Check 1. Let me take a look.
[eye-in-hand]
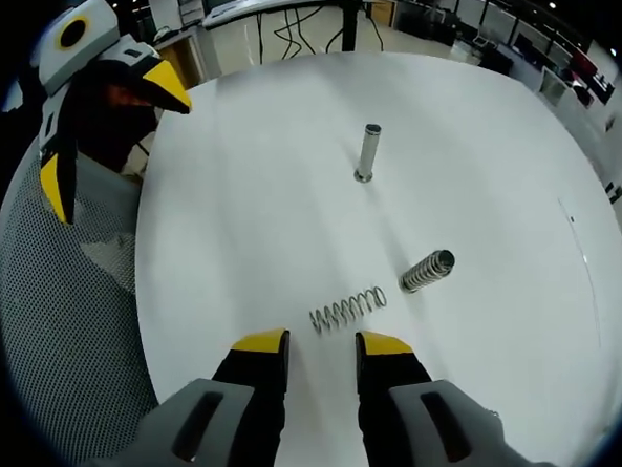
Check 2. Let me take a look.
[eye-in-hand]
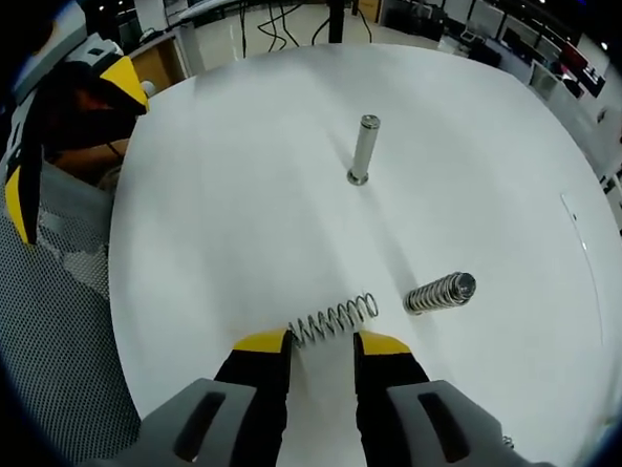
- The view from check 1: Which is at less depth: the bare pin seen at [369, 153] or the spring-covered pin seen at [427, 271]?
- The spring-covered pin.
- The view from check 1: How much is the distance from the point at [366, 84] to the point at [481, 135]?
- 189 mm.
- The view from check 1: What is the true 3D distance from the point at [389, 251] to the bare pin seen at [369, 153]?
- 78 mm.
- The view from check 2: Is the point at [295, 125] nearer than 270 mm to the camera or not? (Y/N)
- Y.
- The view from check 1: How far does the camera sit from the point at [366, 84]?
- 274 mm.
